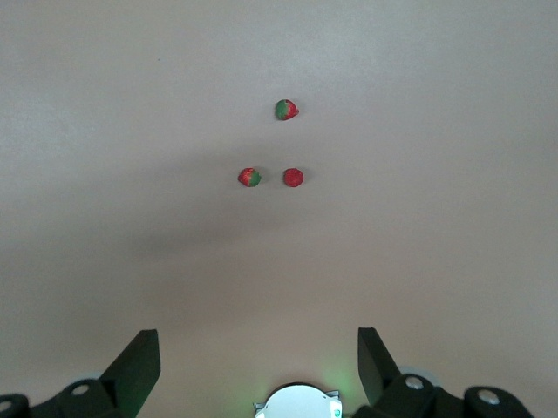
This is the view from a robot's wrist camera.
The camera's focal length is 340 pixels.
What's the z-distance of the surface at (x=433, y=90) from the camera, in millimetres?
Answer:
~540 millimetres
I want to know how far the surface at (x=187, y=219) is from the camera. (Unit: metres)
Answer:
~0.609 metres
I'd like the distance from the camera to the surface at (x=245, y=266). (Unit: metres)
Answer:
~0.639 metres
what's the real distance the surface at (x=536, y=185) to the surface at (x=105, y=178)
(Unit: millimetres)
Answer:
~755 millimetres
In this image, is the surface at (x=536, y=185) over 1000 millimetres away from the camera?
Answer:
no
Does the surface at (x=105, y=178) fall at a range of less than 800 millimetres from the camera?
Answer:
yes
